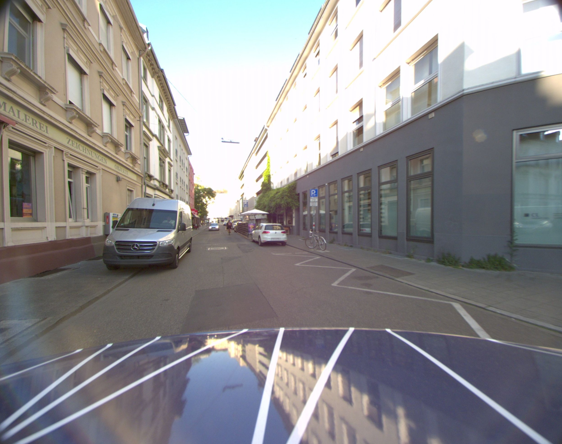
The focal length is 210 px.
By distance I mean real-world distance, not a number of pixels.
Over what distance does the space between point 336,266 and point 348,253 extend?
2.49 meters

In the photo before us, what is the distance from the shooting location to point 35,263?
19.1ft

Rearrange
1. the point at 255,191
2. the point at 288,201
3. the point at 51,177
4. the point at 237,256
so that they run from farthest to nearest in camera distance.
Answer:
1. the point at 255,191
2. the point at 288,201
3. the point at 237,256
4. the point at 51,177

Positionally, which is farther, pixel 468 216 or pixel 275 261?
pixel 275 261

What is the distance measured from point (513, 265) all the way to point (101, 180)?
1534 centimetres

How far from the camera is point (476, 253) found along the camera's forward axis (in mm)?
5827

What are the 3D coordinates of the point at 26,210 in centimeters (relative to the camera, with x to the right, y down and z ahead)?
(-750, -33, 612)

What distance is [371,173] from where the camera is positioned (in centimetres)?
960

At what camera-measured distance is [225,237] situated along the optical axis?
810 inches

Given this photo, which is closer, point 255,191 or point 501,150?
point 501,150

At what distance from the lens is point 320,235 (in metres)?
14.5

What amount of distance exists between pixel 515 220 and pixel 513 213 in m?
0.30

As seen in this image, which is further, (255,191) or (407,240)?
(255,191)

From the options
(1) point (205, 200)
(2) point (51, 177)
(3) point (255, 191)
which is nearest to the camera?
(2) point (51, 177)

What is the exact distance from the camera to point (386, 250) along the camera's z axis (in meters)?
8.78

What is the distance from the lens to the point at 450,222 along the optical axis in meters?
6.36

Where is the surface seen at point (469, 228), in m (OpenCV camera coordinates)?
(5.45, 0.19, 5.94)

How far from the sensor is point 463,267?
19.5 ft

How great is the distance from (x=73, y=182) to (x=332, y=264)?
10.5m

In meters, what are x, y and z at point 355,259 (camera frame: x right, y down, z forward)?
(3.10, 1.56, 8.60)

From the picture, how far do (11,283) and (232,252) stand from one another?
7.39m

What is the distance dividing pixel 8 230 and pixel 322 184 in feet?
44.0

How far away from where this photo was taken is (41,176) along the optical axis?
6.34 m
